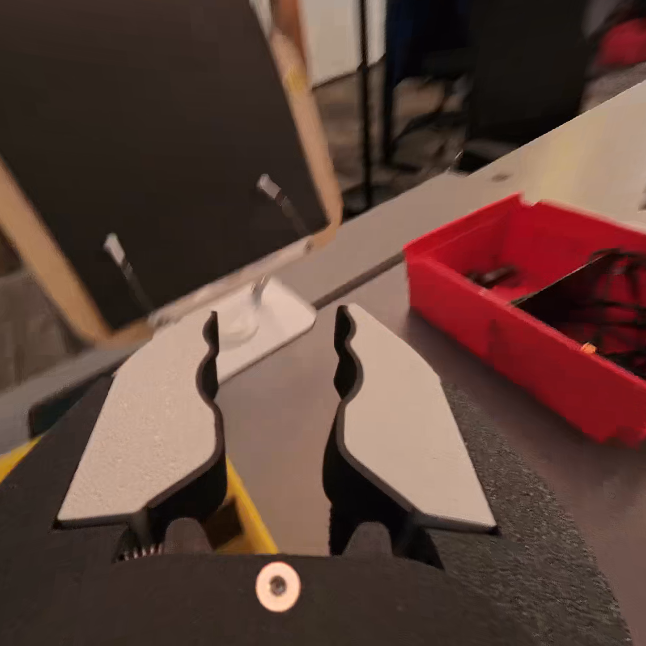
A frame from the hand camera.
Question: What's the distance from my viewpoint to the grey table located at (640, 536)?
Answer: ~323 millimeters

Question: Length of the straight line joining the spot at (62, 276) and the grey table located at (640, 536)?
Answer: ~548 millimeters

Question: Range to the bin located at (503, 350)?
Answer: ~425 millimeters

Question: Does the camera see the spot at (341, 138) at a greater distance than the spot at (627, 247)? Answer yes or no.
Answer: yes

